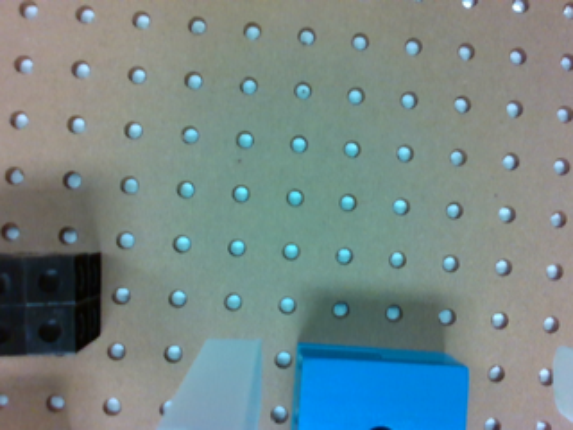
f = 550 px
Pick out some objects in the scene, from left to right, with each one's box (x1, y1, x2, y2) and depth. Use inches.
black plastic block: [0, 254, 25, 306]; 8.4 in
black plastic block: [0, 306, 27, 355]; 8.3 in
black plastic block: [23, 254, 90, 305]; 8.4 in
black plastic block: [25, 297, 100, 355]; 8.4 in
blue box: [292, 344, 469, 430]; 9.0 in

